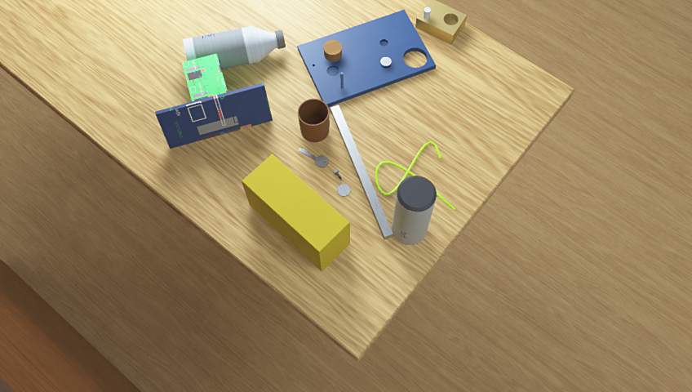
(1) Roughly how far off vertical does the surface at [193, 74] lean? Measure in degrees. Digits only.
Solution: 90
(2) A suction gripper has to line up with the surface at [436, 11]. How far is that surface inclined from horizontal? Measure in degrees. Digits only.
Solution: 0
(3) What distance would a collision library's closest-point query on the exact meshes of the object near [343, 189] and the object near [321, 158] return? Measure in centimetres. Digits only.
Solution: 4
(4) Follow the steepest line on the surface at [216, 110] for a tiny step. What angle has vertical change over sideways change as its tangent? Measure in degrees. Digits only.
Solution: 75
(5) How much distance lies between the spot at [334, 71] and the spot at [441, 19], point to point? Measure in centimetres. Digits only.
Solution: 21
